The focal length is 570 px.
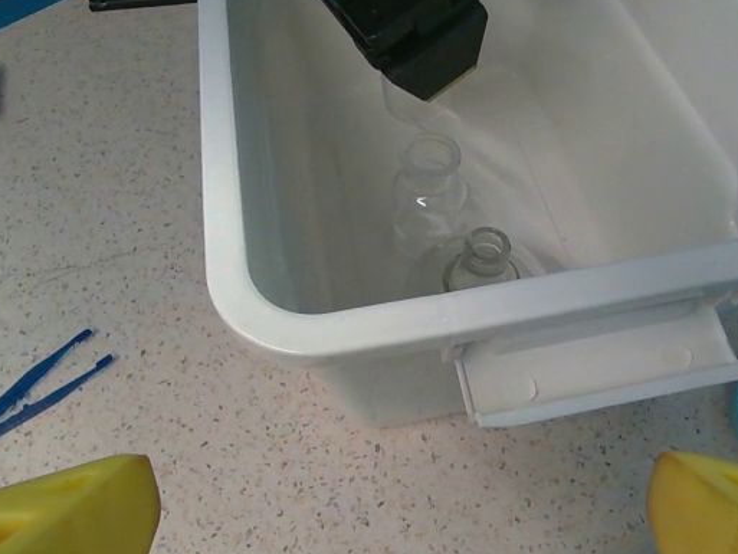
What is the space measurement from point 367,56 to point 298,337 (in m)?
0.165

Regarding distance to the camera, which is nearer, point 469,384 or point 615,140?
point 469,384

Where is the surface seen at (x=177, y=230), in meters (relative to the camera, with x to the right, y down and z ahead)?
(-0.133, -0.032, 0.397)

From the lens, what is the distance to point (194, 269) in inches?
14.93

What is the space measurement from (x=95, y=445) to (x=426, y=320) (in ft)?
0.818

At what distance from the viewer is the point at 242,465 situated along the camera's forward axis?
31.1 cm

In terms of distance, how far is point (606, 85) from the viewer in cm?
33.5

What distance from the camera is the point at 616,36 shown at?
1.044 ft

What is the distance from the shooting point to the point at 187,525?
0.973 feet

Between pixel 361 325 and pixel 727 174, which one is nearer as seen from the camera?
pixel 361 325

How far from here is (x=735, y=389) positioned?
1.007 feet

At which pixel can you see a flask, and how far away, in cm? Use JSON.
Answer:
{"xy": [485, 256], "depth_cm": 26.8}

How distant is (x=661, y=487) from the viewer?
0.088m

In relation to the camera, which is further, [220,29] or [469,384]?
[220,29]

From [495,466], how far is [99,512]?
0.256 meters

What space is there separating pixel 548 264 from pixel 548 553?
0.171 m

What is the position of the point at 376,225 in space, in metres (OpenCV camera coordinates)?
(0.005, -0.035, 0.386)

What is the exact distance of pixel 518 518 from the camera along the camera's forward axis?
0.288m
